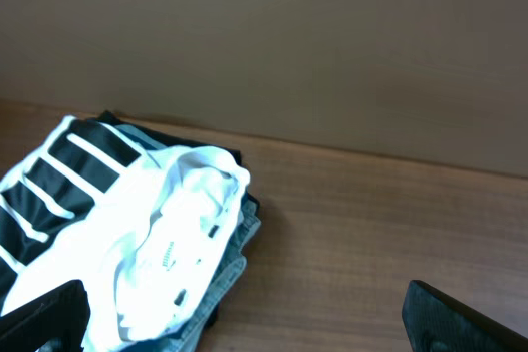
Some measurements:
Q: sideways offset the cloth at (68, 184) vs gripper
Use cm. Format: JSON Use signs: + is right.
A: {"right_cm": -16.2}
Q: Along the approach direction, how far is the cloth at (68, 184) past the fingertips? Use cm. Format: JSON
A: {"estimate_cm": 19.1}
